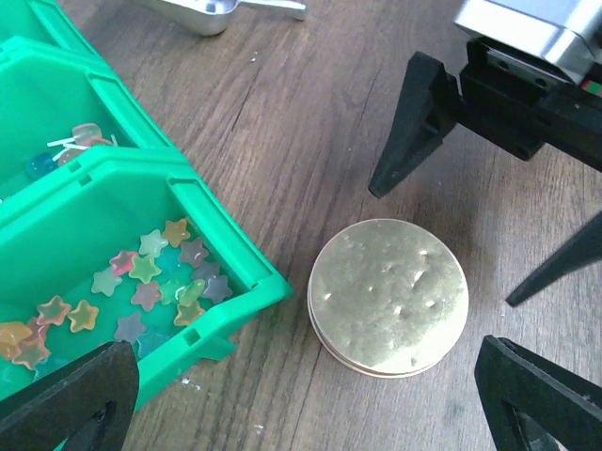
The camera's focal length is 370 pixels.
What's the depth to point (x=31, y=242)?
[1] 342 mm [2] 211 mm
[2] 211 mm
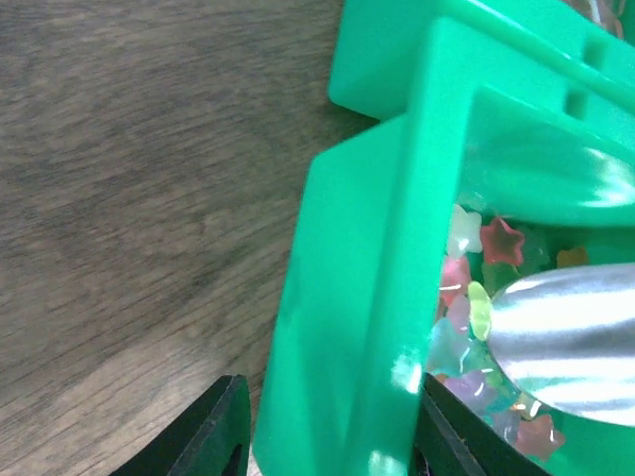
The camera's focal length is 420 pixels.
What's the depth to point (x=326, y=360)?
[1] 428 mm [2] 202 mm [3] 95 mm [4] 45 mm
[3] 95 mm
